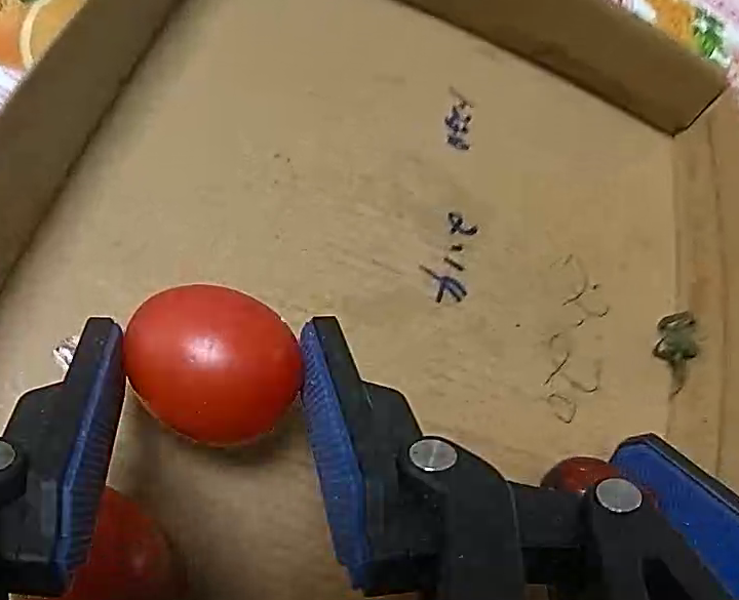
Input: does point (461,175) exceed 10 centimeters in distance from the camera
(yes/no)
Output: Yes.
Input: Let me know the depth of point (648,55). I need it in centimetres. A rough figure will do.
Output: 20
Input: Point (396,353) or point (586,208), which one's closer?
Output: point (396,353)
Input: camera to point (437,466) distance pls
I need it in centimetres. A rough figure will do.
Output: 9
